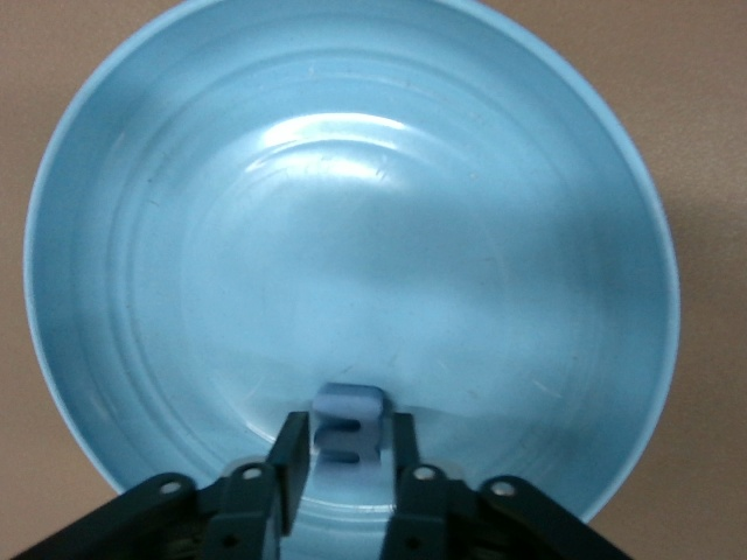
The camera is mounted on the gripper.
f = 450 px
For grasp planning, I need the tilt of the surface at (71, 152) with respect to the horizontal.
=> Approx. 58 deg
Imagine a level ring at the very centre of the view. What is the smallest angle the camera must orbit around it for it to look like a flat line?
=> Approx. 74 deg
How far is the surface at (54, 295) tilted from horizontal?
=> Approx. 58 deg
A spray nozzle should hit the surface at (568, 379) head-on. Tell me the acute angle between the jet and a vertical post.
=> Approx. 29 deg
